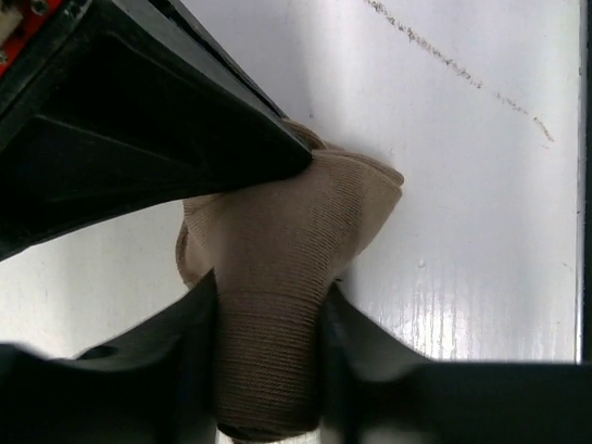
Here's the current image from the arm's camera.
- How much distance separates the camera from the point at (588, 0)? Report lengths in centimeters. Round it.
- 14cm.
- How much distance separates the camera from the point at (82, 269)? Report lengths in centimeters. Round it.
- 16cm.
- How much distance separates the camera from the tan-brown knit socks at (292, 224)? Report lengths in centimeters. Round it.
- 12cm.
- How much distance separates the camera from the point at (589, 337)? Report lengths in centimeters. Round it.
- 15cm.
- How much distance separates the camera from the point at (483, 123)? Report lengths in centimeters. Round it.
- 15cm.
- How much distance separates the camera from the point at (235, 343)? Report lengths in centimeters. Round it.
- 10cm.
